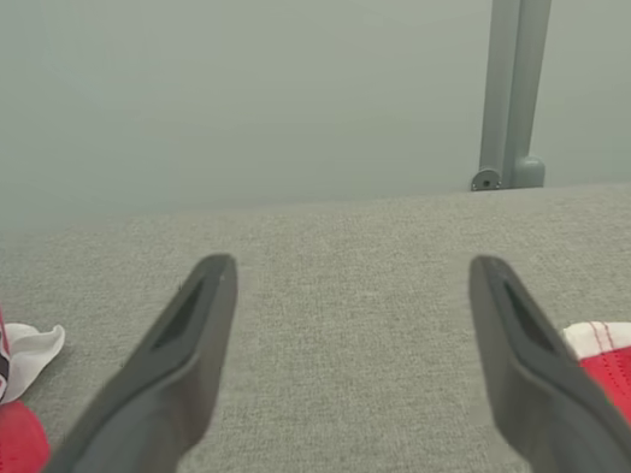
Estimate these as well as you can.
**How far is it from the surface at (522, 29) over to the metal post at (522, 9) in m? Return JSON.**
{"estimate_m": 0.022}

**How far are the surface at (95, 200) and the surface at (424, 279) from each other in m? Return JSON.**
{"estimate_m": 0.522}

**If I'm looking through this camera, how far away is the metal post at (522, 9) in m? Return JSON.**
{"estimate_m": 0.636}

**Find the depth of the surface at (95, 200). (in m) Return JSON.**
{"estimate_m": 0.716}

